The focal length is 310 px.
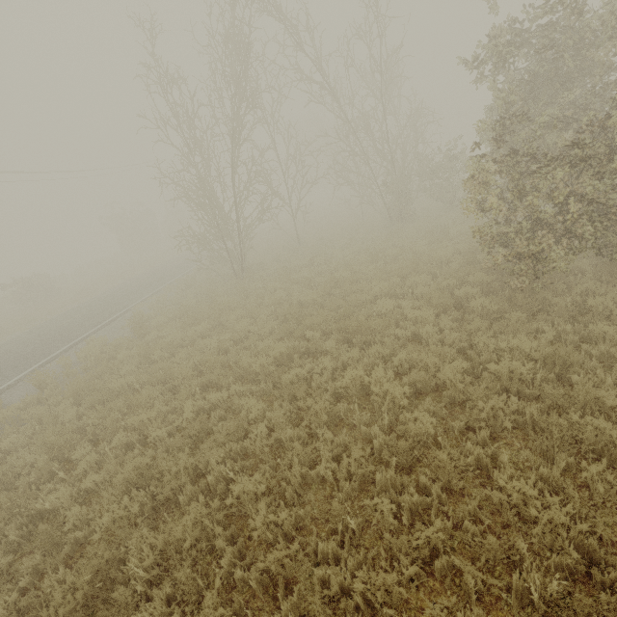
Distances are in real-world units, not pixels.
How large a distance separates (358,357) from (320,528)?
11.3ft

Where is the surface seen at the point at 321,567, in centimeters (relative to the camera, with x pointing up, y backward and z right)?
(-290, -346, 15)

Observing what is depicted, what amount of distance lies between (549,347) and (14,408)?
13374mm

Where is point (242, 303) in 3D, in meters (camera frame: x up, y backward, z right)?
(0.22, -13.07, -2.80)

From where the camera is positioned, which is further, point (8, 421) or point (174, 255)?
point (174, 255)

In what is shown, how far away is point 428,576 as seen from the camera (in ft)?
11.1

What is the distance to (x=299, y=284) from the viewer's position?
13.5 meters

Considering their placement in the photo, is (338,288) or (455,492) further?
(338,288)

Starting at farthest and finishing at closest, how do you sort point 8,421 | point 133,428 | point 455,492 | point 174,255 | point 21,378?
1. point 174,255
2. point 21,378
3. point 8,421
4. point 133,428
5. point 455,492

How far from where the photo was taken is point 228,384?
754 centimetres

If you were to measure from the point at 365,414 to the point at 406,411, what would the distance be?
0.74m

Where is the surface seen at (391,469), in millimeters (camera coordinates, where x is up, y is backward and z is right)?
(-2132, -4098, 1108)

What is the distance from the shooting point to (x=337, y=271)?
43.9ft

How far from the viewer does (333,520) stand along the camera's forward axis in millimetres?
3793

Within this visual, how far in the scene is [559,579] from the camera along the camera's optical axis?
3.01 metres

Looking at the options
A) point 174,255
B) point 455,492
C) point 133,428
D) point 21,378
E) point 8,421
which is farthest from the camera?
point 174,255

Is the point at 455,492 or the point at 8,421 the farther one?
the point at 8,421

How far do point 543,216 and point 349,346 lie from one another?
5336mm

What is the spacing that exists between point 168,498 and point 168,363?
488 cm

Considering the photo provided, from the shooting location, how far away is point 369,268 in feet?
38.6

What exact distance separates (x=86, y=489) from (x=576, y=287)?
11037 mm

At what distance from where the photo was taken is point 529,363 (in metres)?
5.05
